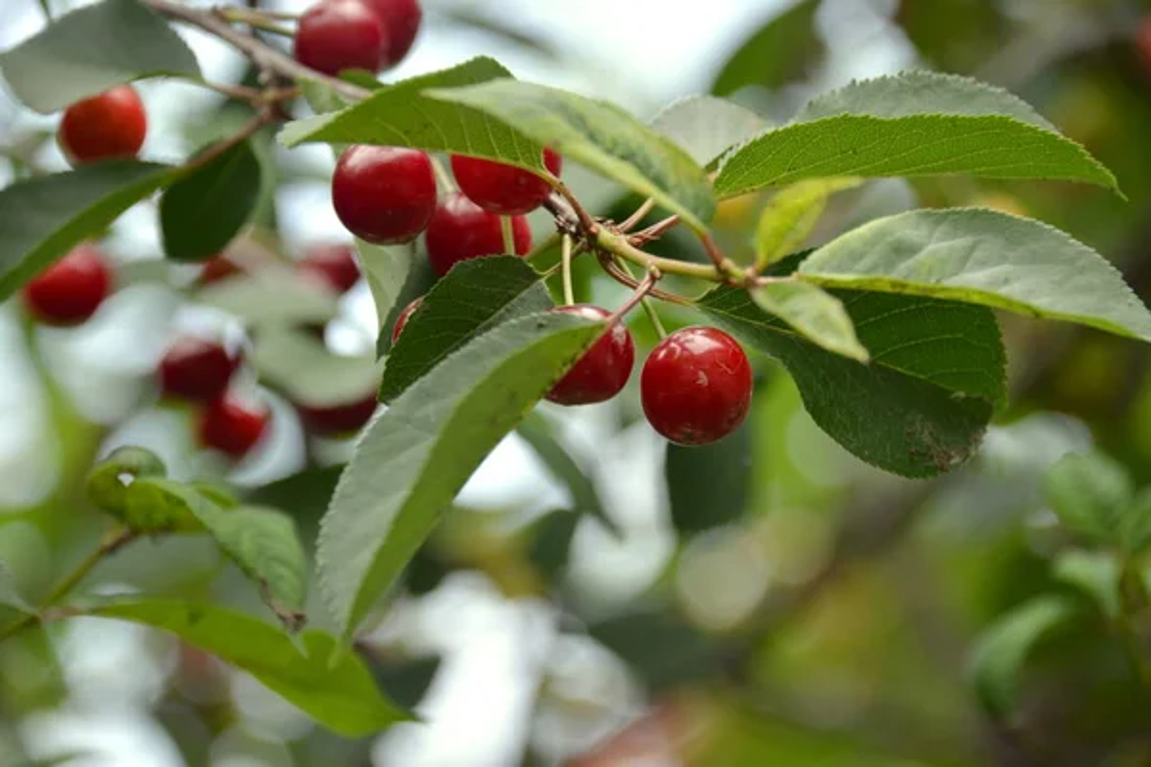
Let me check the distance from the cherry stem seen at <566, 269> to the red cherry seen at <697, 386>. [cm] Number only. 3.0
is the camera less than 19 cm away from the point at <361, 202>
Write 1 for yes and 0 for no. 0
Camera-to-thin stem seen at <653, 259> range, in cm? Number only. 37.4
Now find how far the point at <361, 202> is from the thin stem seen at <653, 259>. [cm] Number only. 5.8
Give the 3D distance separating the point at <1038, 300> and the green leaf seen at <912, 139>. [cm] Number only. 4.4
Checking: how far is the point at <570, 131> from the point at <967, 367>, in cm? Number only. 9.9
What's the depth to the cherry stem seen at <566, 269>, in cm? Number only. 37.8
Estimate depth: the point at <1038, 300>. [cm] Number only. 33.6
